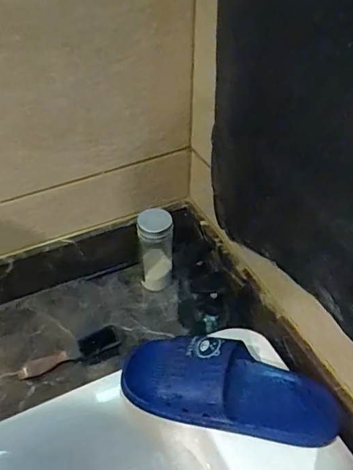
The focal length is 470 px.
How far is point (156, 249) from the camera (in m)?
0.771
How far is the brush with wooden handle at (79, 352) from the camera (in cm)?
75.1
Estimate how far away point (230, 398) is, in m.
0.547
